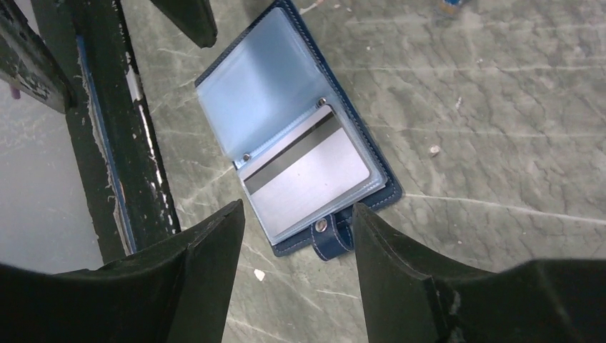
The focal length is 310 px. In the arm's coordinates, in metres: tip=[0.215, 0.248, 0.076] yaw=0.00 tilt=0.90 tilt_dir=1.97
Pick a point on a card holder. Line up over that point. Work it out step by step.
Card holder: at (264, 85)
Where the gripper would land: (336, 194)
Gap right in the image ≈ -0.054 m
Gap up in the image ≈ 0.072 m
Image right, in the arm's axes = (cos(yaw), sin(yaw)) = (cos(0.00), sin(0.00)) = (1.000, 0.000)
Image up, in the arm's axes = (-sin(yaw), cos(yaw)) = (0.000, 1.000)
Move = gap right × image right + gap up × image up = -0.054 × (1.000, 0.000) + 0.072 × (0.000, 1.000) = (-0.054, 0.072) m
Target = tip + move = (0.215, 0.248) + (-0.054, 0.072) = (0.161, 0.320) m
Length of the move = √((-0.054)² + 0.072²) = 0.090 m
Lined up before moving (within 0.02 m)? 0.090 ≥ 0.02, so no
